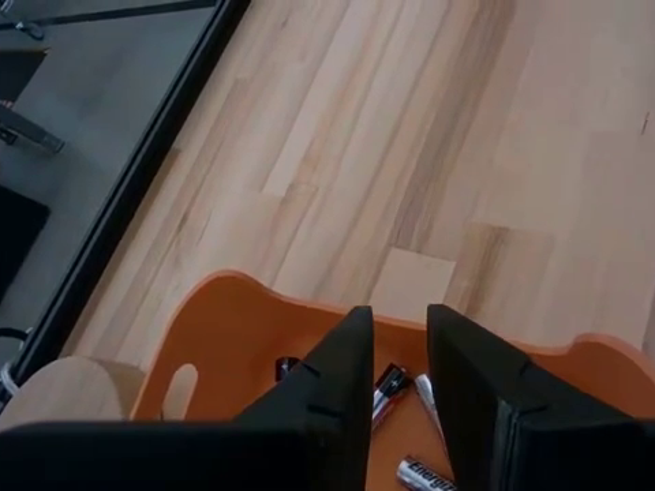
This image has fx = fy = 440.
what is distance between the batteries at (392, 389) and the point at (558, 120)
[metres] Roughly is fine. 0.18 m.
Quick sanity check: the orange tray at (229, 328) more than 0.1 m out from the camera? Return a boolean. True
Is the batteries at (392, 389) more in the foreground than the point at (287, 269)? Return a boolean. True
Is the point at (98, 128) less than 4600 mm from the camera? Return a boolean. True
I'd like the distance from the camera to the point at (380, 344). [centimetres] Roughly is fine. 22 cm.
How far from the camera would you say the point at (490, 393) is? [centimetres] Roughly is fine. 6 cm.
